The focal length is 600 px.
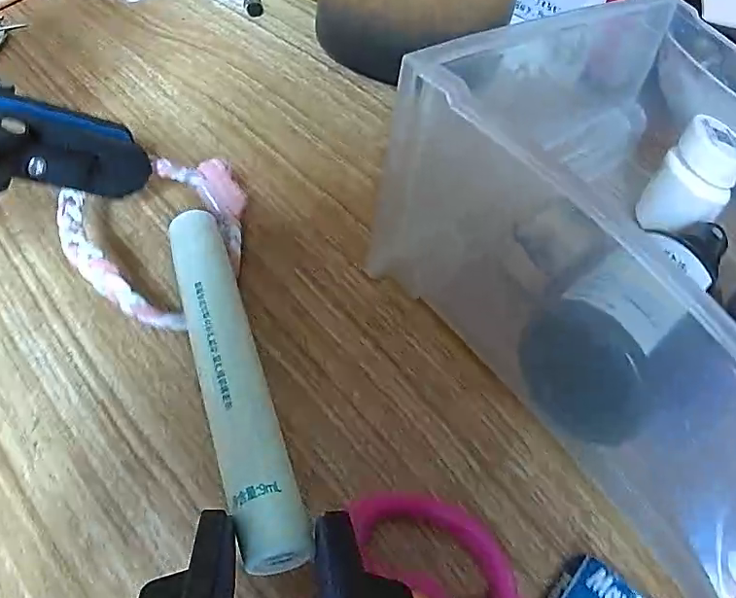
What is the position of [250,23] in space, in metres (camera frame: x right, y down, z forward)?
(-0.053, -0.140, 0.276)

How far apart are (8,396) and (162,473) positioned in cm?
5.2

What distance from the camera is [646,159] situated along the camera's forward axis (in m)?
0.25

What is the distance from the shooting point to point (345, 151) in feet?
0.73

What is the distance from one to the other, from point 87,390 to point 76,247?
2.00 inches

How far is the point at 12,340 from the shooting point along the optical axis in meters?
0.16

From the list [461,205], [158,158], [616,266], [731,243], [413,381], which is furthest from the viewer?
[731,243]

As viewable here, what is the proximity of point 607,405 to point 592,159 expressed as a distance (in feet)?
0.44

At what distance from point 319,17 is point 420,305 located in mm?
154

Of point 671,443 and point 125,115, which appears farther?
point 125,115

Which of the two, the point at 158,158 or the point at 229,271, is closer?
the point at 229,271

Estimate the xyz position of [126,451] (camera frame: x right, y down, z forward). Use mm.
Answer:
(-62, 39, 143)

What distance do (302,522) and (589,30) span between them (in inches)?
6.44

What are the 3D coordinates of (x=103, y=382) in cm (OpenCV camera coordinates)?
(-7.3, 2.2, 15.4)

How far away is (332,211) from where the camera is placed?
0.20 metres

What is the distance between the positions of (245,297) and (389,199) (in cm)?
5.2

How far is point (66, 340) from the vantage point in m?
0.16

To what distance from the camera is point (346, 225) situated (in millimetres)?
201

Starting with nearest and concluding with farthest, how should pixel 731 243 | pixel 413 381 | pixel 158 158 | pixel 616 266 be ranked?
pixel 616 266 < pixel 413 381 < pixel 158 158 < pixel 731 243

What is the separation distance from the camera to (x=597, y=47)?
18.0 centimetres

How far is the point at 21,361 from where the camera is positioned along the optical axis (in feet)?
0.50

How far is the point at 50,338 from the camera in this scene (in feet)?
0.52

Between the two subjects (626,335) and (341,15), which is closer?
(626,335)
